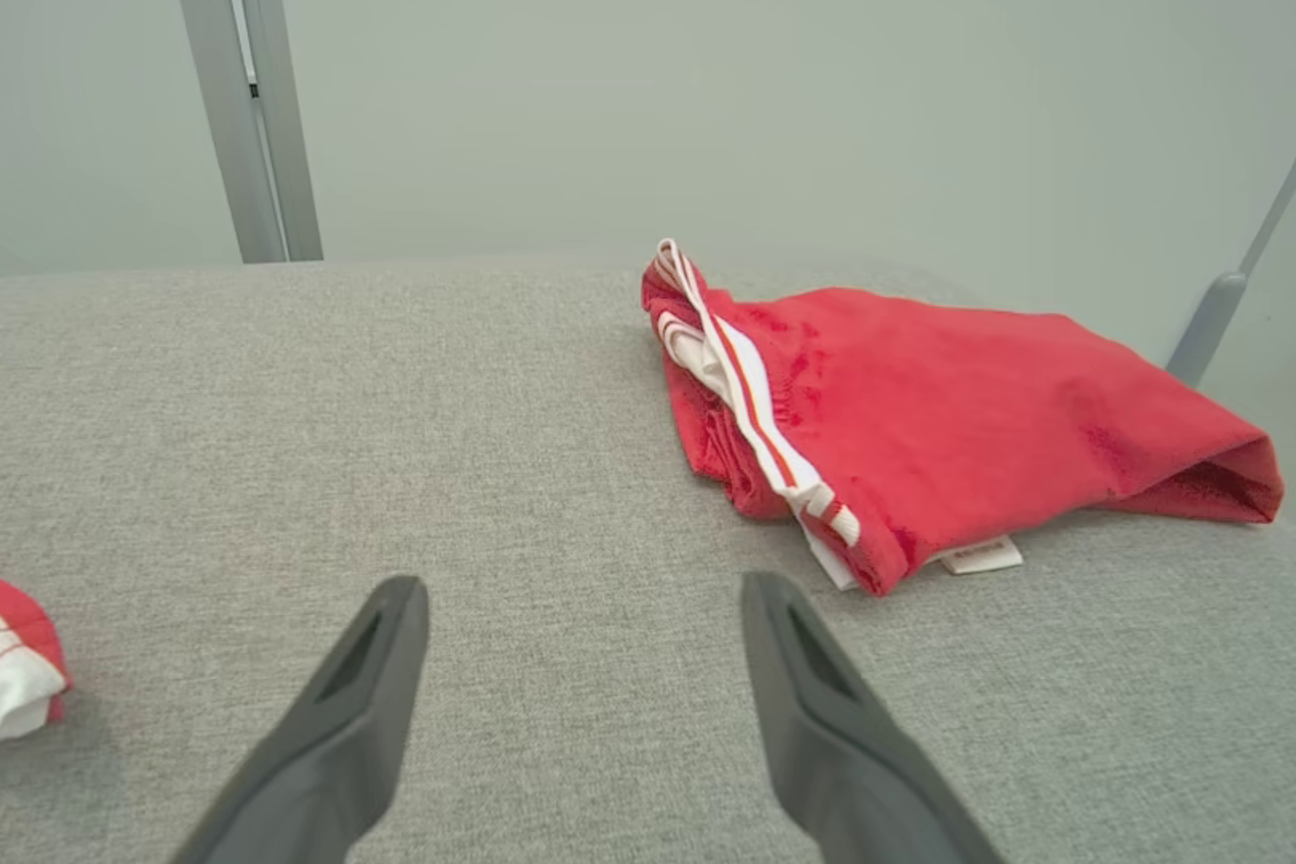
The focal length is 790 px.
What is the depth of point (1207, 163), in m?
0.744
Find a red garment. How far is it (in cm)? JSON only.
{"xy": [919, 424], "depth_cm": 25.9}
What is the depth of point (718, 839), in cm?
17.6
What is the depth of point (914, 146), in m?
0.693
